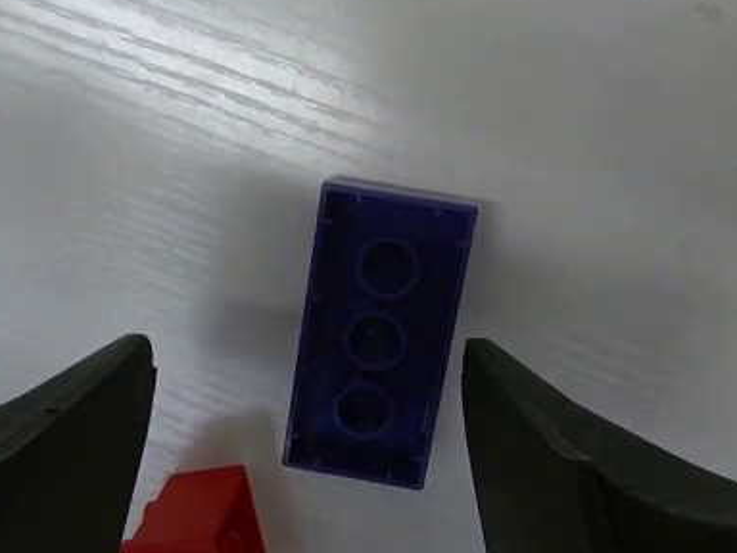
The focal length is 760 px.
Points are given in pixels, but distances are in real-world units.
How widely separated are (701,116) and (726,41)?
15 mm

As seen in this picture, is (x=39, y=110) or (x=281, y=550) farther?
(x=281, y=550)

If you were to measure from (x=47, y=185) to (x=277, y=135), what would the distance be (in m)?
0.054

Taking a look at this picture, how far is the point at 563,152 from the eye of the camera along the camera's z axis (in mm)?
159

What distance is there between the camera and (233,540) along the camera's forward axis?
165mm

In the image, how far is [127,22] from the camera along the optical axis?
157 millimetres

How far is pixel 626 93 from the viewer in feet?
0.510

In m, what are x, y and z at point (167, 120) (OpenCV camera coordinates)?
(-0.044, -0.034, 0.161)

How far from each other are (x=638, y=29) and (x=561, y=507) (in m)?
0.107

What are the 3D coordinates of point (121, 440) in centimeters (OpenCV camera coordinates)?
(-4.2, 2.8, 12.7)

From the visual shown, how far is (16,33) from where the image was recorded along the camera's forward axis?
0.520 ft

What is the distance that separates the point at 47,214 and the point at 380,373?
84mm

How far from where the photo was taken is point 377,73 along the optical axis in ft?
0.515

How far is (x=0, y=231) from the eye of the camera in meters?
0.169

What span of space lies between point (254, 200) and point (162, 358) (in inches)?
1.73

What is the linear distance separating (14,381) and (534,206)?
12.8 centimetres

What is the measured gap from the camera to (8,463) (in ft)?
0.275

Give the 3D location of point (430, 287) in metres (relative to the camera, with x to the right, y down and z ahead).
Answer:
(0.013, 0.002, 0.161)

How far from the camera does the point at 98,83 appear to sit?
0.526 feet
